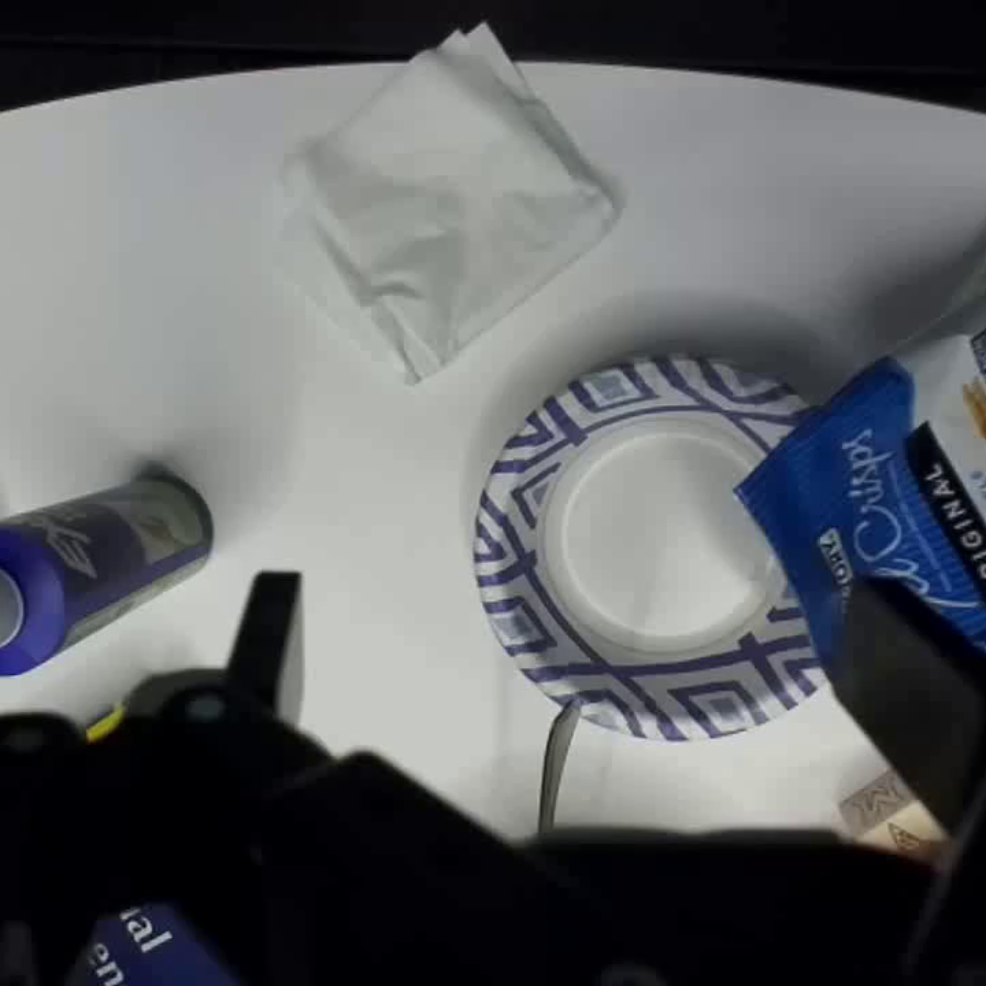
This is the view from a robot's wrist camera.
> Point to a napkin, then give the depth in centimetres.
(455,206), 41 cm
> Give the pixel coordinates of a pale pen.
Not in the image
